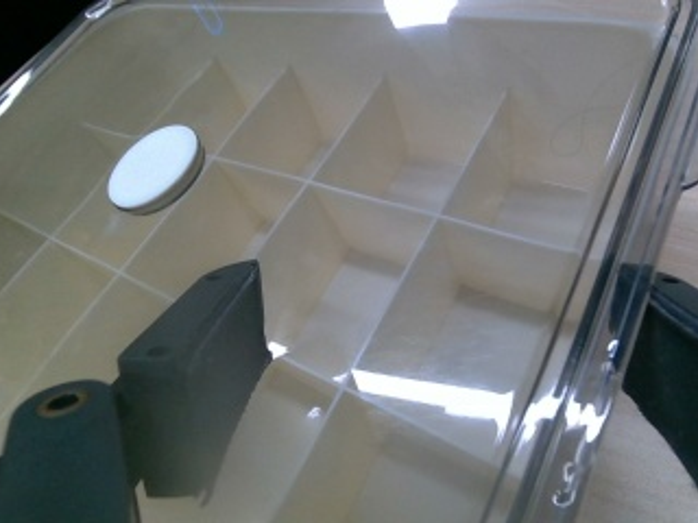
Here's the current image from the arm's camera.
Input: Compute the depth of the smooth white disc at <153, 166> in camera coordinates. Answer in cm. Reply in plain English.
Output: The distance between the lens and the smooth white disc at <153, 166> is 17.0 centimetres.
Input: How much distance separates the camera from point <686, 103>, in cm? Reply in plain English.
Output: The depth at point <686, 103> is 10.7 centimetres.
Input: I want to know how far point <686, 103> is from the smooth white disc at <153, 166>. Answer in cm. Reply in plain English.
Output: From point <686, 103> to the smooth white disc at <153, 166> it is 16.1 centimetres.
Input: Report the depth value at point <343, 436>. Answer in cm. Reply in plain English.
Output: The photo places point <343, 436> at a depth of 14.6 centimetres.
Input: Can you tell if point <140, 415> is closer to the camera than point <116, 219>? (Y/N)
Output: Y
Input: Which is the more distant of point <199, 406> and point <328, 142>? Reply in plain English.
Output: Of point <199, 406> and point <328, 142>, the camera is farther from point <328, 142>.
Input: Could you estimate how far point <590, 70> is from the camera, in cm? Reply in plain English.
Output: Along the camera's viewing axis, point <590, 70> is 15.2 centimetres out.
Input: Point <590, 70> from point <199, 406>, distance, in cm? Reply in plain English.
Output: The direct distance between point <590, 70> and point <199, 406> works out to 15.6 centimetres.
